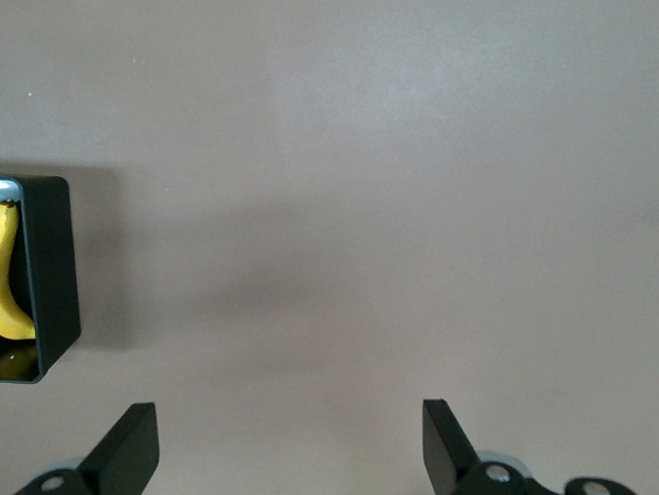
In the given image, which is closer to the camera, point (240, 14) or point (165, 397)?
point (240, 14)

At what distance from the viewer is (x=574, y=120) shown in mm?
534

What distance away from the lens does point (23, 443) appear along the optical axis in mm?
651

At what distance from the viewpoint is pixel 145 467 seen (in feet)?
0.453

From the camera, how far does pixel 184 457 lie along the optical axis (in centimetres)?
65.4

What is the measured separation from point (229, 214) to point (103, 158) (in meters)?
0.170

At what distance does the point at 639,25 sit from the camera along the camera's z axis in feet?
1.668

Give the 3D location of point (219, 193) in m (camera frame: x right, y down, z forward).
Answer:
(-0.137, -0.068, 0.561)

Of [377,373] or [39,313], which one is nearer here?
[39,313]

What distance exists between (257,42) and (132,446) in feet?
1.605

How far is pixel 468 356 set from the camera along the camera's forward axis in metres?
0.608

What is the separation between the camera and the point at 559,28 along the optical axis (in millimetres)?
510

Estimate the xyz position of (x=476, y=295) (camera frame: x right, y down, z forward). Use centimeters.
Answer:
(19.0, 6.3, 58.7)

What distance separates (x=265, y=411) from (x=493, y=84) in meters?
0.517

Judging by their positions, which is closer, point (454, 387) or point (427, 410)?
point (427, 410)

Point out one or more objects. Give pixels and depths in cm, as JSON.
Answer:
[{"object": "box", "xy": [53, 266], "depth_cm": 52.5}]

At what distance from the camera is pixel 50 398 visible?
63.3 centimetres

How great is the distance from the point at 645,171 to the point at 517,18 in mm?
240
